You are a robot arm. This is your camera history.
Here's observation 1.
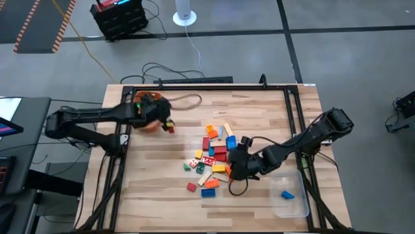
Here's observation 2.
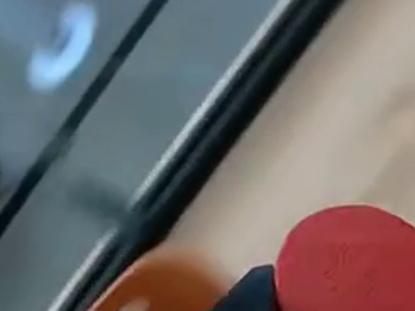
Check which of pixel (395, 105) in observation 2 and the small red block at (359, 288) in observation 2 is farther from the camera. pixel (395, 105) in observation 2
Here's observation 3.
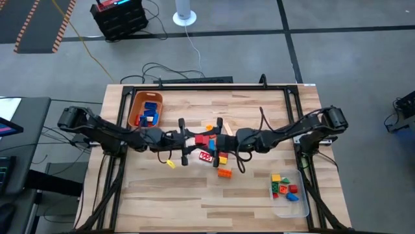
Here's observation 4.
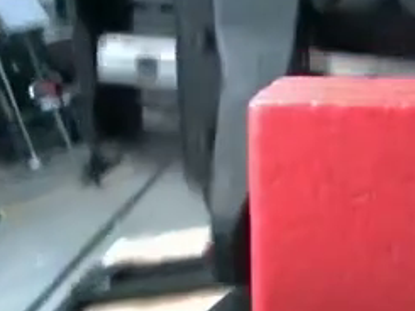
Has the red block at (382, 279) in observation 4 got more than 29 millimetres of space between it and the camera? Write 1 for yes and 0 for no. 1
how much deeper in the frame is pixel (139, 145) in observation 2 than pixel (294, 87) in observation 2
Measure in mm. 1312 millimetres
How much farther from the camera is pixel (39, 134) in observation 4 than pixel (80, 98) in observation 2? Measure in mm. 2989 millimetres
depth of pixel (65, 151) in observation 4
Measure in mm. 5220 millimetres
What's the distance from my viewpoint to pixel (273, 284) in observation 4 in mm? 66 millimetres
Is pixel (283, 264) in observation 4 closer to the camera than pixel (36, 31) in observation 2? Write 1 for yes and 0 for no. 1
